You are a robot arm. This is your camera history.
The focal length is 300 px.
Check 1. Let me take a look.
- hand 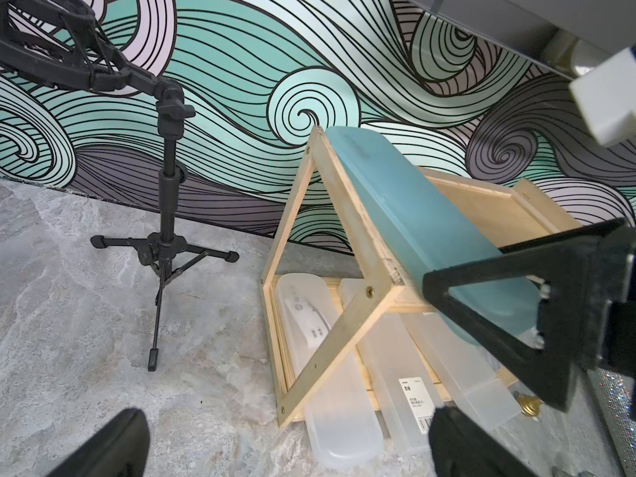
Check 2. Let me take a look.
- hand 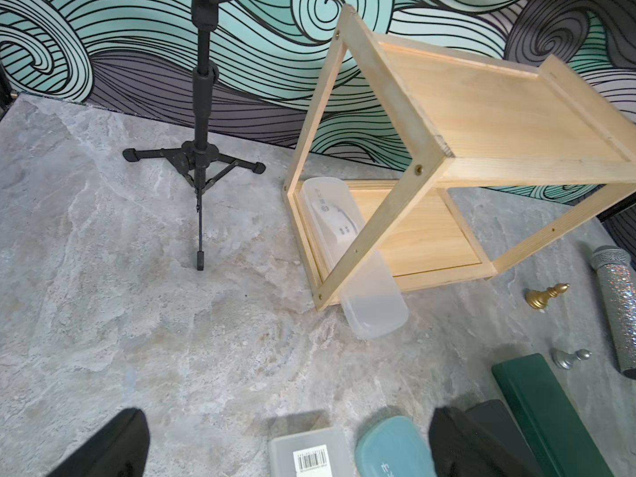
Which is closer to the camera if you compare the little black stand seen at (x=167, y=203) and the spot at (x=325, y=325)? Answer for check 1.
little black stand seen at (x=167, y=203)

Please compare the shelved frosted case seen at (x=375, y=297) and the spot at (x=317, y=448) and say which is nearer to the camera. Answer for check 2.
spot at (x=317, y=448)

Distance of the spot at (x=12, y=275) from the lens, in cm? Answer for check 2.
26.6

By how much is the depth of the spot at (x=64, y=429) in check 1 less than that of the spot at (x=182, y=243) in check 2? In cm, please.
11.5

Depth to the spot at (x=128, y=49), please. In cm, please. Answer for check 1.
34.7

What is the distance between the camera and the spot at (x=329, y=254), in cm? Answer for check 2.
36.5

